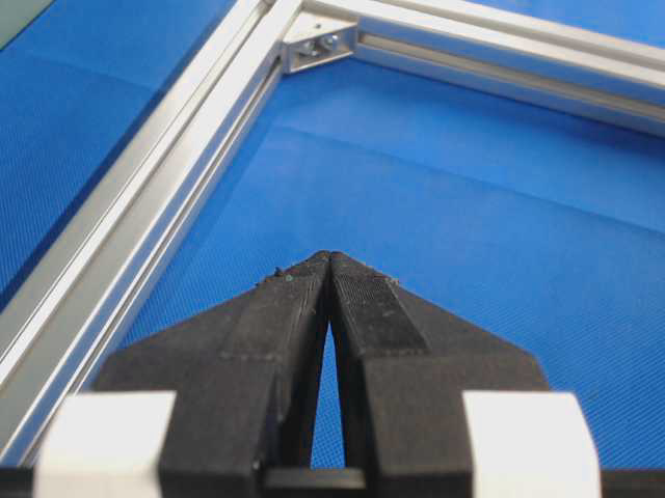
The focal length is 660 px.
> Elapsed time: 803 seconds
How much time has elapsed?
803 seconds have elapsed.
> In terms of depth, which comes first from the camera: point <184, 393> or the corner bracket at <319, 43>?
Point <184, 393>, I think.
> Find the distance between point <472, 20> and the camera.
It's about 29.8 cm away.
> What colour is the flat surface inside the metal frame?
The flat surface is blue.
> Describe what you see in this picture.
A dark gripper with two fingers and white patches points at an empty blue surface bordered by silver metal rails, which meet at a corner with a small metal bracket.
